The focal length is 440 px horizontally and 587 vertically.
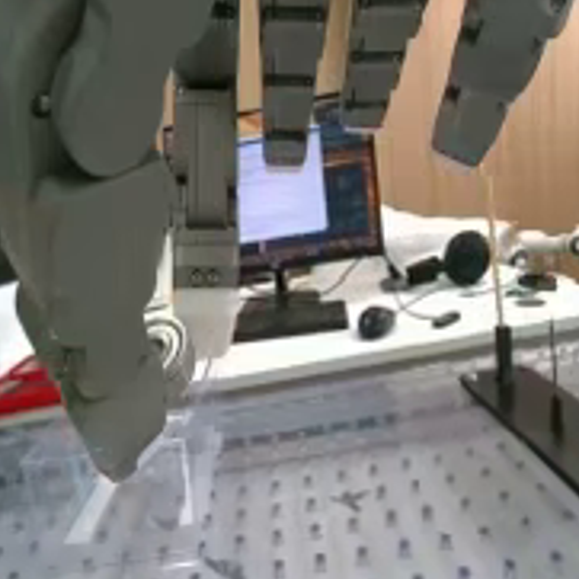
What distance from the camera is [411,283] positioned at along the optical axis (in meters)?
1.13

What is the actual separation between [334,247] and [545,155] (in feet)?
7.38

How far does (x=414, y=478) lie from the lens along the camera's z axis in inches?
12.48

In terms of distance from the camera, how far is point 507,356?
41.4 centimetres

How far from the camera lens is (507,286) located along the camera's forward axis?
1029 mm

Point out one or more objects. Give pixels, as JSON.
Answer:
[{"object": "ring-shaped bearing", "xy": [164, 340]}]

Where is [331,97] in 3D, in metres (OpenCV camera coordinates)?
(0.104, -0.364, 1.099)

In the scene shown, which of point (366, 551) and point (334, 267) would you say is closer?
point (366, 551)

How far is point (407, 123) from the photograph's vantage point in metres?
2.60

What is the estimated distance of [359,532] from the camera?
0.28 meters

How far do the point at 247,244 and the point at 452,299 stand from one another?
0.50 metres

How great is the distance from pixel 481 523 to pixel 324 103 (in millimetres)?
949

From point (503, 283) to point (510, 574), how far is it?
3.023 ft

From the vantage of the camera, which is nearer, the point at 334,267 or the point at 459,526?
the point at 459,526

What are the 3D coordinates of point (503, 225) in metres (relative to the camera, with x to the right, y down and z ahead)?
(0.605, -0.137, 1.258)

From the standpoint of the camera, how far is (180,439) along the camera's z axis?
0.39 m

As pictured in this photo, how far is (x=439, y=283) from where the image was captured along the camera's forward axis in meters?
1.14

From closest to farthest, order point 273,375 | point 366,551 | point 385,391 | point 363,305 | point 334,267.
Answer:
point 366,551, point 385,391, point 273,375, point 363,305, point 334,267
